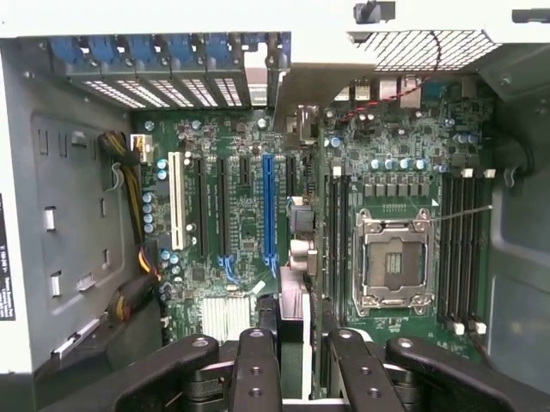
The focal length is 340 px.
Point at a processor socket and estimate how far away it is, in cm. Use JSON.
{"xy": [392, 248], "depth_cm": 31.3}
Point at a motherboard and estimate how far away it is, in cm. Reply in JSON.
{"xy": [232, 190], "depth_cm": 30.8}
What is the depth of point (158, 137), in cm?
30.2
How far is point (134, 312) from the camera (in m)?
0.256
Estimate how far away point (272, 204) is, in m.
0.307
